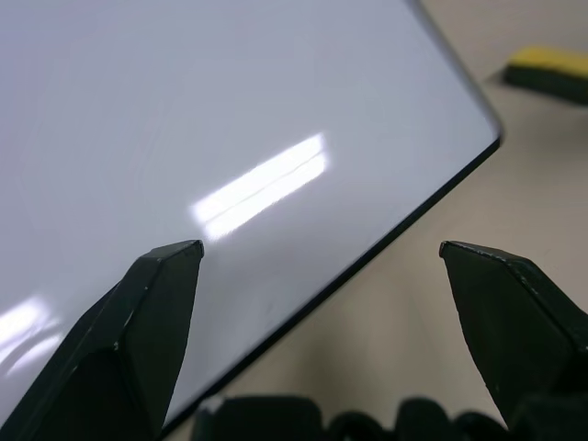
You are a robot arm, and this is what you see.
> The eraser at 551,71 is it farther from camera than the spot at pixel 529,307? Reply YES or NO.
YES
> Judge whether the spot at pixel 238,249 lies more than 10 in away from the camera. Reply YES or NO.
NO
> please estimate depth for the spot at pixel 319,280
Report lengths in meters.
0.137 m
